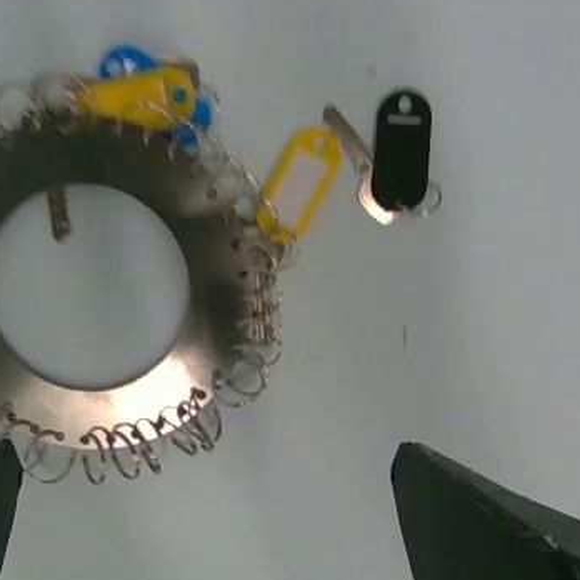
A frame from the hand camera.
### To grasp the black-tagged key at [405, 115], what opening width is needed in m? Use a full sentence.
From the image, the width of the black-tagged key at [405, 115] is estimated at 0.023 m.

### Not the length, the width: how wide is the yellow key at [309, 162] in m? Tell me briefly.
The yellow key at [309, 162] is approximately 0.023 m in width.

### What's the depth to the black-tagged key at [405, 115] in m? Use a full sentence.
The image puts the black-tagged key at [405, 115] at a depth of 0.268 m.

